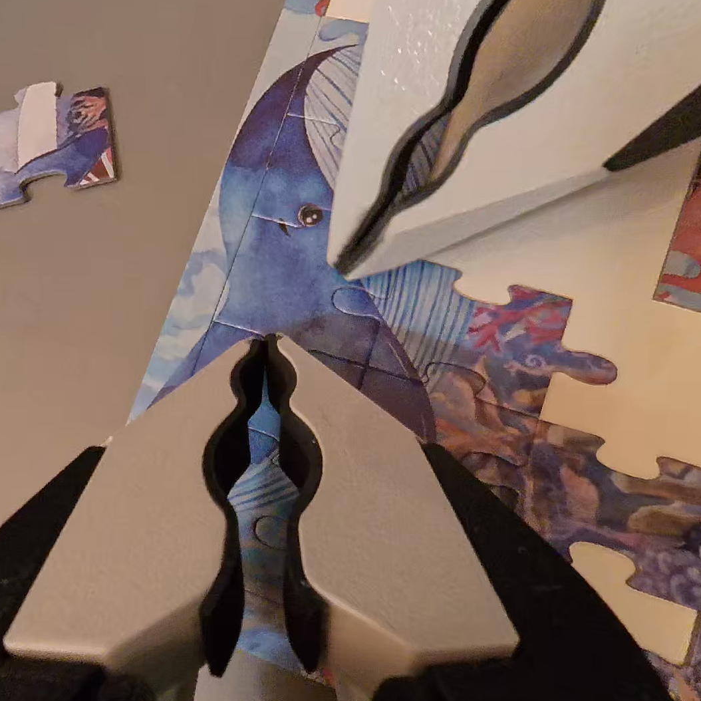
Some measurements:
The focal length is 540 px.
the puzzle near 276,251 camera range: 16.2 cm
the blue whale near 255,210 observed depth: 16.5 cm
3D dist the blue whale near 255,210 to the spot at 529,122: 8.0 cm
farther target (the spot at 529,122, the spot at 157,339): The spot at 157,339
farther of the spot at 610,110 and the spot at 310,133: The spot at 310,133
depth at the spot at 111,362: 15.2 cm
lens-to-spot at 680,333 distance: 15.7 cm
